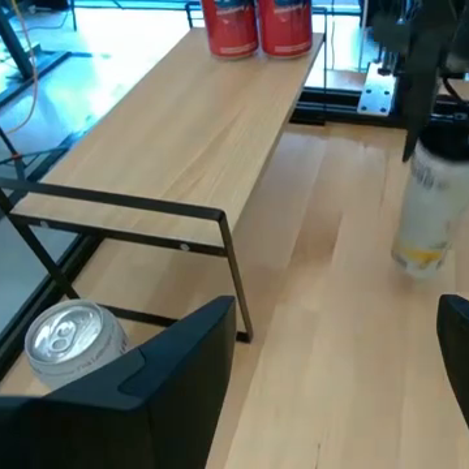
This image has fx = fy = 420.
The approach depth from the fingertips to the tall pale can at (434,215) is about 0.251m.
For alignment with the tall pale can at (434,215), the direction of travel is right.
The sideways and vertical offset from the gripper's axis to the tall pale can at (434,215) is 0.109m right and 0.049m down.
